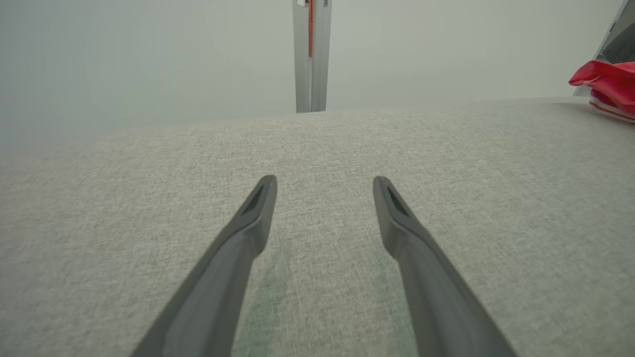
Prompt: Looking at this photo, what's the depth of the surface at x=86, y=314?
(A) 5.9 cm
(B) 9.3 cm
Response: (B)

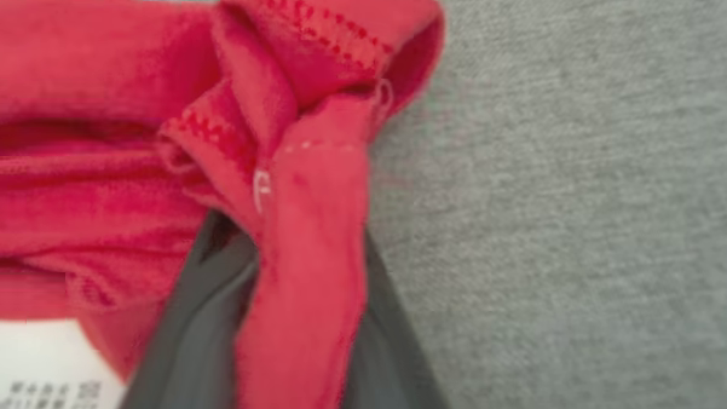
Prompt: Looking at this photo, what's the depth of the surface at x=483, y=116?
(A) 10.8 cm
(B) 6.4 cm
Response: (A)

